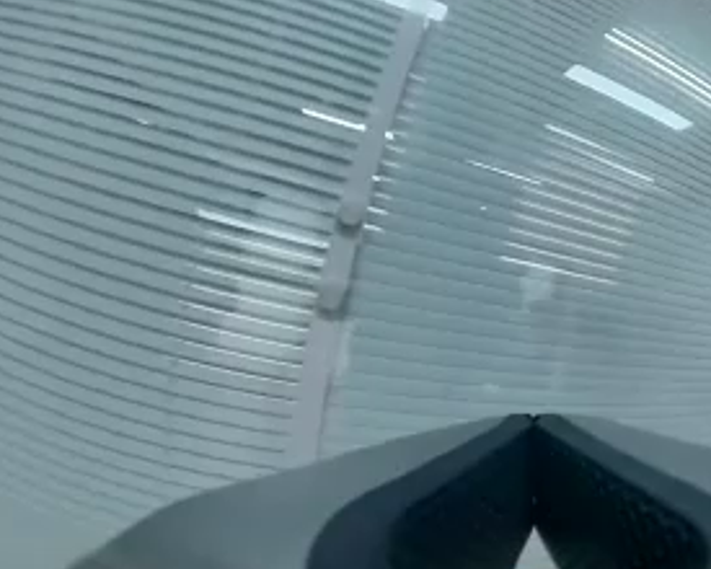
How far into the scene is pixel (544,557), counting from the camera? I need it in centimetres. 51.9 centimetres
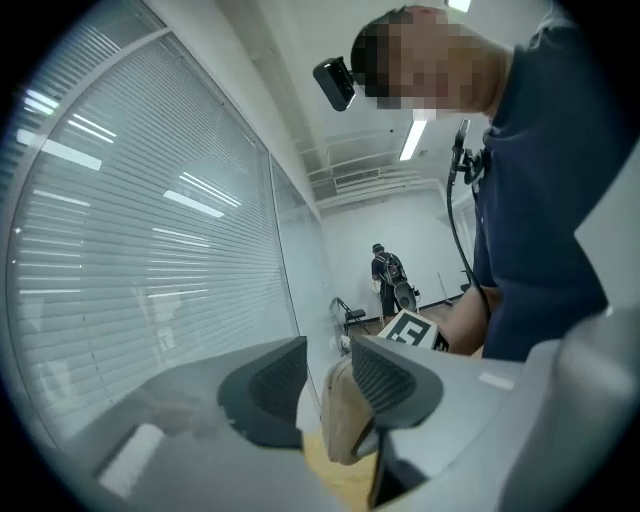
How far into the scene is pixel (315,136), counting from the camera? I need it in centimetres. 194.2 centimetres
